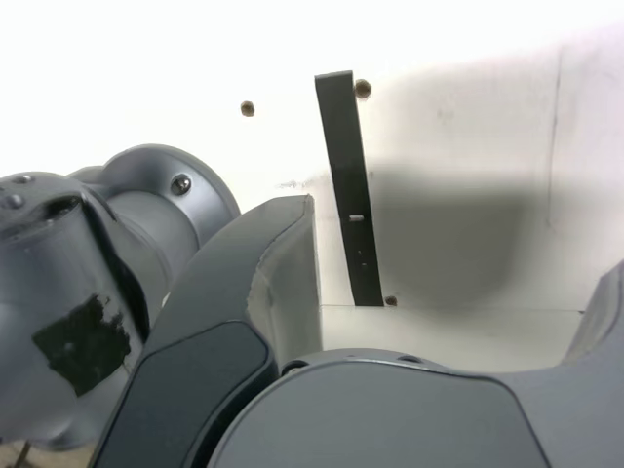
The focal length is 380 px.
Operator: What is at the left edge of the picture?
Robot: It is a grey, rounded mechanical part that looks like part of a robot arm.
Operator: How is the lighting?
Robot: It is bright, with the white surface overexposed toward the top left.
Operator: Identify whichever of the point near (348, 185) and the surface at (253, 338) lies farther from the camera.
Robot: The point near (348, 185)
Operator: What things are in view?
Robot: Grey robot parts, a dark strip, a white surface with small holes
